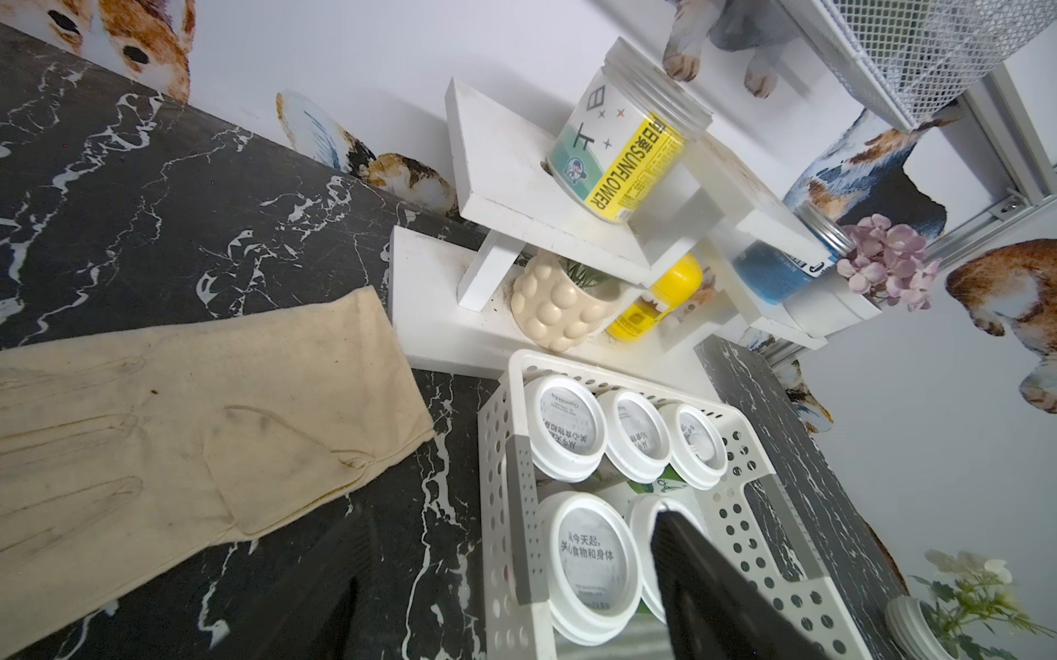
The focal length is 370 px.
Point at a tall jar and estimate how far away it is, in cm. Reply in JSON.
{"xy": [629, 129], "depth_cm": 23.7}
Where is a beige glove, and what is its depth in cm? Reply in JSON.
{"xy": [178, 436], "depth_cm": 19.3}
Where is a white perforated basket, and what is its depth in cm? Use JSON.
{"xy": [519, 631], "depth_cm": 19.1}
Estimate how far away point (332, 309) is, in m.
0.283
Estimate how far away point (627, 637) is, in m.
0.260
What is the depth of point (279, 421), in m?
0.221
